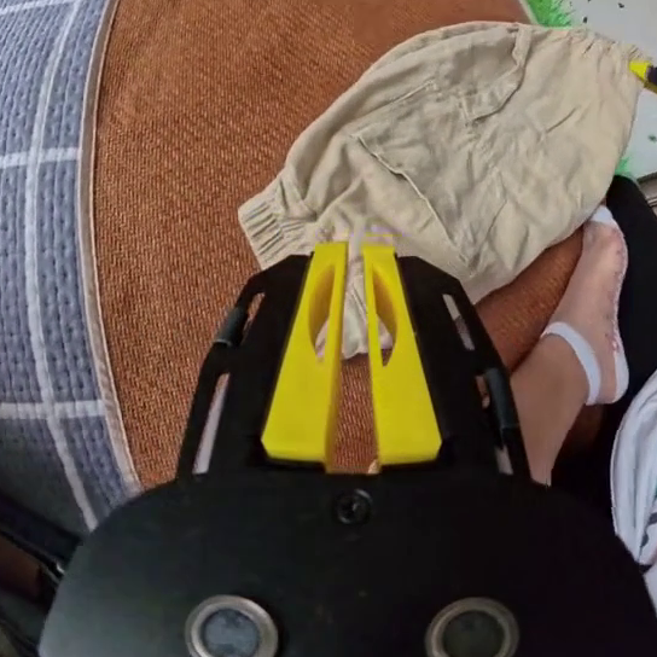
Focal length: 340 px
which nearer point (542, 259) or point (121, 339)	point (121, 339)
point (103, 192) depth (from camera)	0.343m
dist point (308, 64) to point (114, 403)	0.544m
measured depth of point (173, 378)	0.382m
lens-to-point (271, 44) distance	0.397m
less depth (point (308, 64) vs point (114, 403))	point (114, 403)
